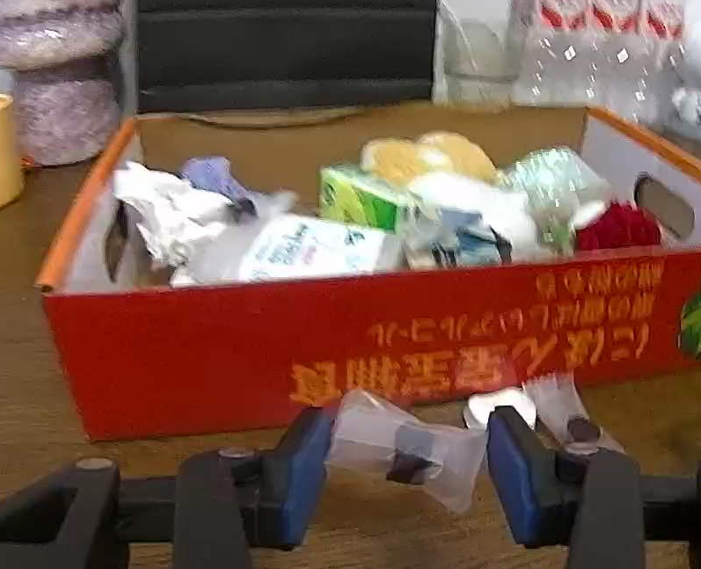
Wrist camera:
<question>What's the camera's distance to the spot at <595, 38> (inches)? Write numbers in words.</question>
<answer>Twenty-four inches</answer>
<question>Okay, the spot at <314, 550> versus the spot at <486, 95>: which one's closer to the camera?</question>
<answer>The spot at <314, 550></answer>
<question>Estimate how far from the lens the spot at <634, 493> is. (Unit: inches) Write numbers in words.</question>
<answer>Three inches</answer>
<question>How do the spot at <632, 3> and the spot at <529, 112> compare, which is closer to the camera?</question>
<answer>The spot at <529, 112></answer>
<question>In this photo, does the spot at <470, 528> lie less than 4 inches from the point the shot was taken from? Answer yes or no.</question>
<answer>No</answer>
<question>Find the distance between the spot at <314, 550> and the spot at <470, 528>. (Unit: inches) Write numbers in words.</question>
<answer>Two inches</answer>
